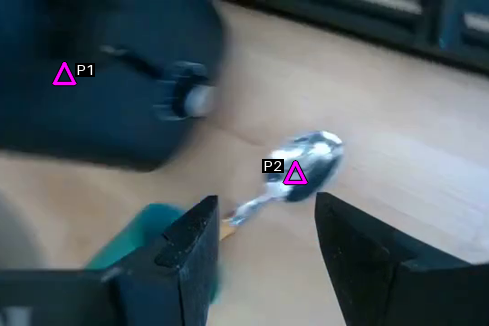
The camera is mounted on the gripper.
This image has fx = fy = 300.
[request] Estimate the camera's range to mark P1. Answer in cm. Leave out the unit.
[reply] 11.6
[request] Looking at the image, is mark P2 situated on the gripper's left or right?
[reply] right
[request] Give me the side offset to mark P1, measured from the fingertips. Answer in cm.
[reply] left: 7.8
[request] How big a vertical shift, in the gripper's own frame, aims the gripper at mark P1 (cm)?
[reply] up: 4.7
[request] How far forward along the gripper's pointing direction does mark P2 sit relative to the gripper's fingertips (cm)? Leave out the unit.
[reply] 10.4
